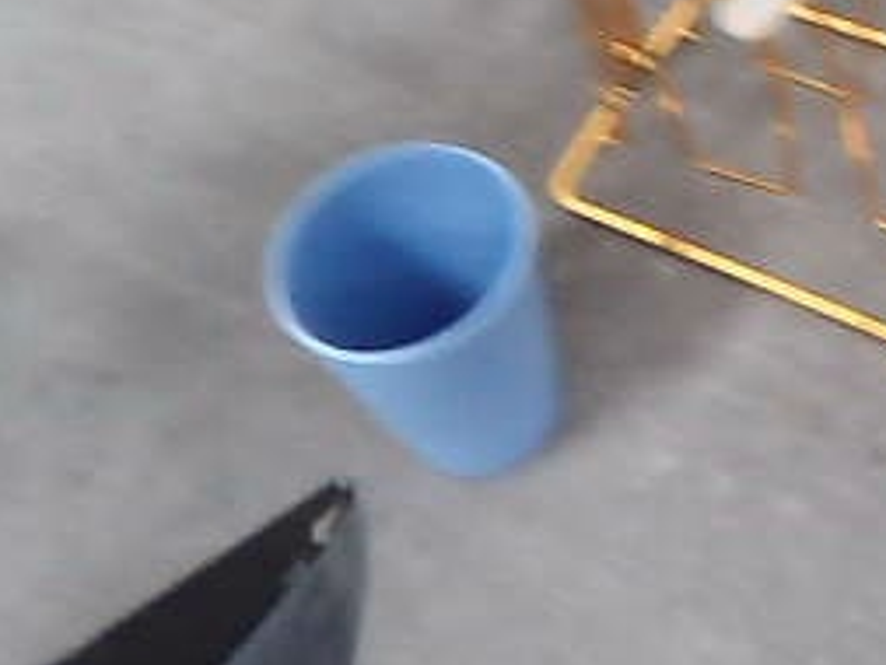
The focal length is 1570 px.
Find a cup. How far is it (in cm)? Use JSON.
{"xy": [400, 260], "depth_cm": 54.6}
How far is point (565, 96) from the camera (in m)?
0.660
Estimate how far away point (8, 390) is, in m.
0.616
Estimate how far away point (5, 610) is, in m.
0.562
